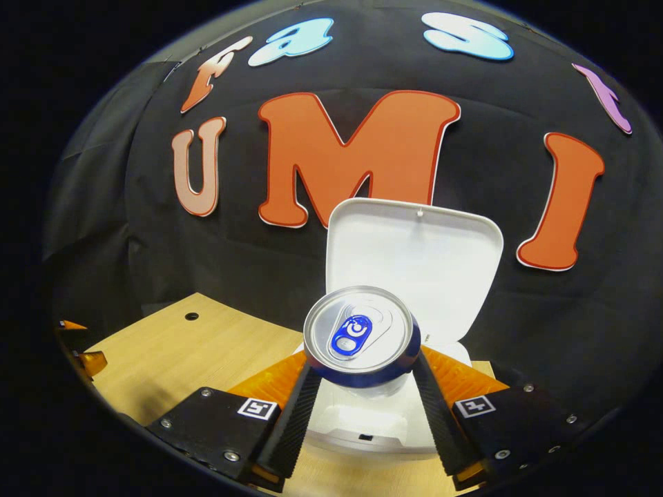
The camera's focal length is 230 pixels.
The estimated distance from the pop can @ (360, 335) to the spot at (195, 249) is 70.4 centimetres.
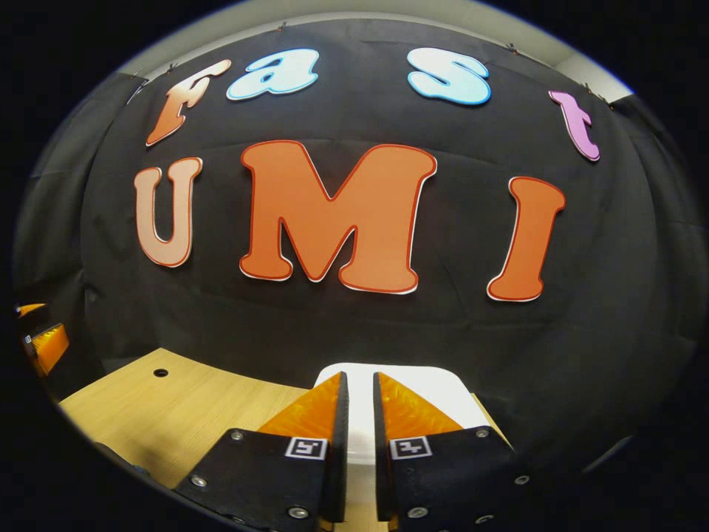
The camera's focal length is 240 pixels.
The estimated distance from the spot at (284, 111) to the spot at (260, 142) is 8.6 centimetres.
